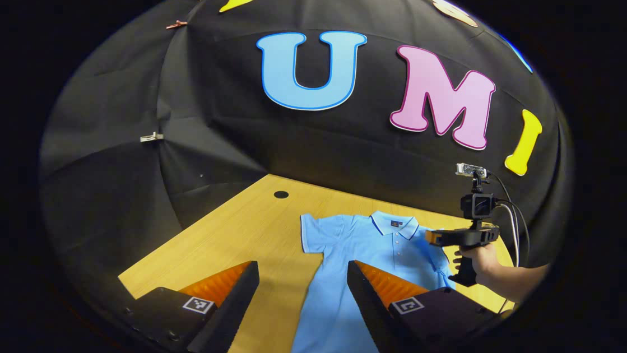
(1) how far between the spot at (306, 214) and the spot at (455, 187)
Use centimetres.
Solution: About 53.4 cm.
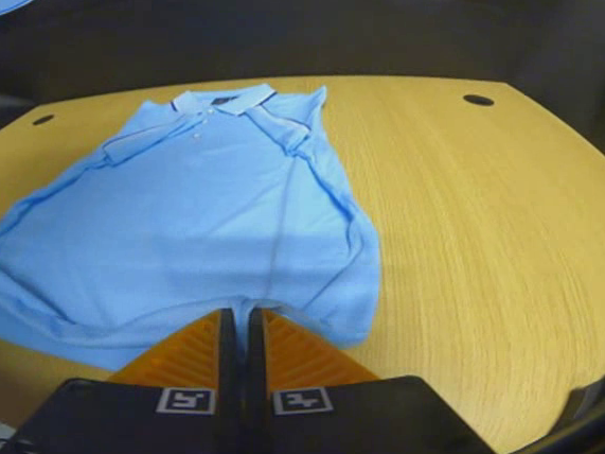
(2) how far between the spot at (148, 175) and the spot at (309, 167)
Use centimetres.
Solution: About 18.3 cm.
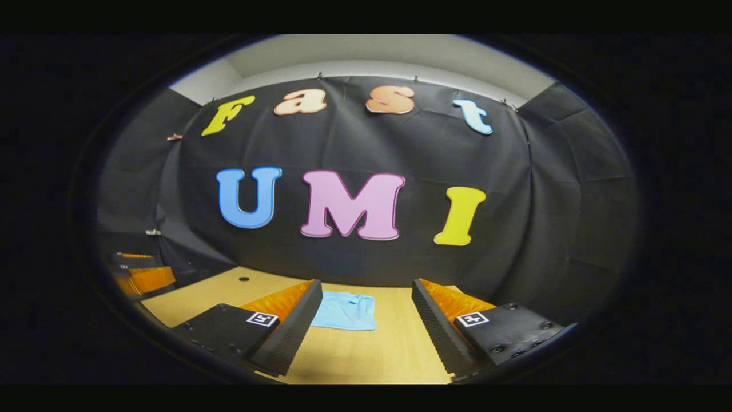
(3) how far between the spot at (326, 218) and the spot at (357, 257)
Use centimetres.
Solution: About 21.8 cm.
